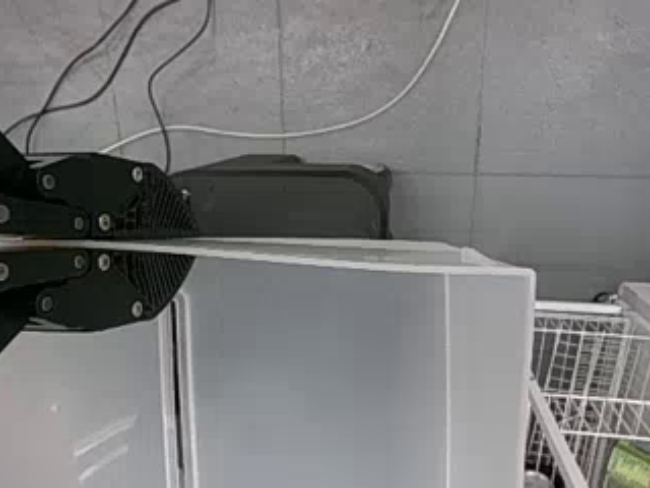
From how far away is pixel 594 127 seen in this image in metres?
0.85

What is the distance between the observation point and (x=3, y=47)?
102.0 centimetres

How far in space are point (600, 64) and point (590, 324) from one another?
0.50 metres

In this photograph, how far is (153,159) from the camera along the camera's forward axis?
40.63 inches

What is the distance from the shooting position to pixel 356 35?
0.88 metres

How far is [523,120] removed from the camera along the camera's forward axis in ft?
2.85

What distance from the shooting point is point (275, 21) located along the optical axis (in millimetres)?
898

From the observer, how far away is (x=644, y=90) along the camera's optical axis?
814 millimetres

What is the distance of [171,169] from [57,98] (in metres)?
0.32

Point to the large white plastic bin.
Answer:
(488, 387)

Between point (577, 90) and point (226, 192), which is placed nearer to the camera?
point (226, 192)

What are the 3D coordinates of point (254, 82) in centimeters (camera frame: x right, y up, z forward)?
(-15.0, 34.6, 94.0)

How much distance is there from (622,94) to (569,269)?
0.36m

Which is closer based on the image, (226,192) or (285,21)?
(226,192)

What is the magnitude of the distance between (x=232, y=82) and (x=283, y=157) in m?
0.20

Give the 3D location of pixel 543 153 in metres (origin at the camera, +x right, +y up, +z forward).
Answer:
(0.439, 0.182, 0.877)

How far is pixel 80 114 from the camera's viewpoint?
3.390 feet

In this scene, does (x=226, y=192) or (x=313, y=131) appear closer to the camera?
(x=226, y=192)
